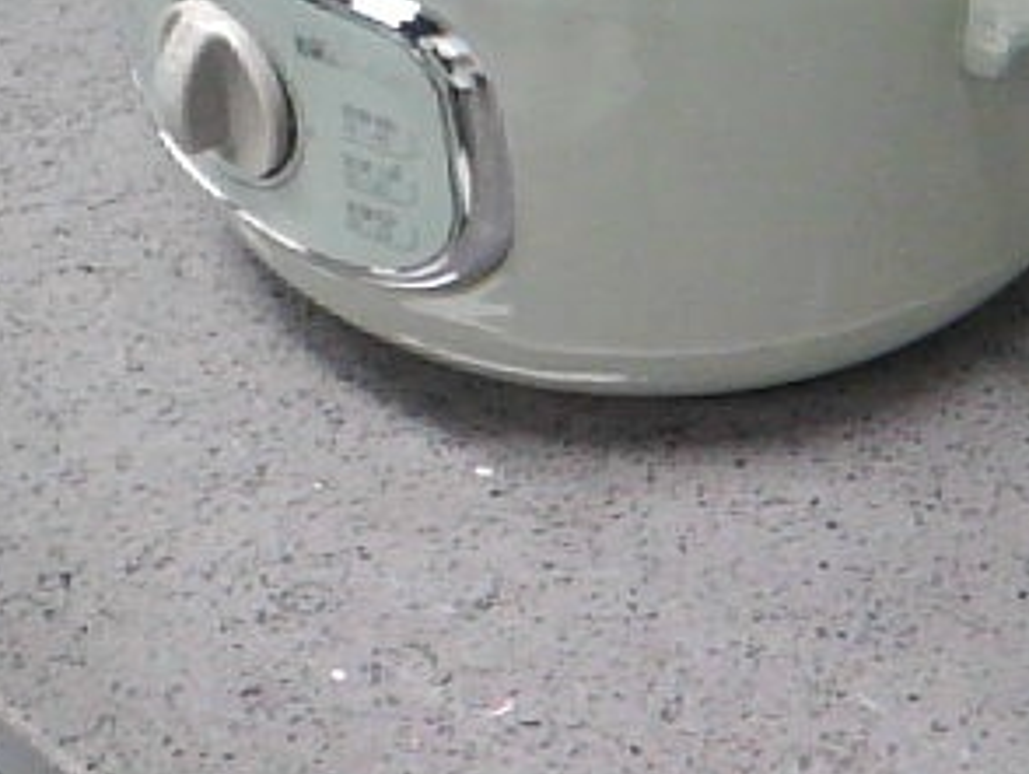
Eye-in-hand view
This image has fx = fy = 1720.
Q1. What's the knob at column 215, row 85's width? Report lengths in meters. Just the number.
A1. 0.038

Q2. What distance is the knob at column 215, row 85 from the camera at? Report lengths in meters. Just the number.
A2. 0.353

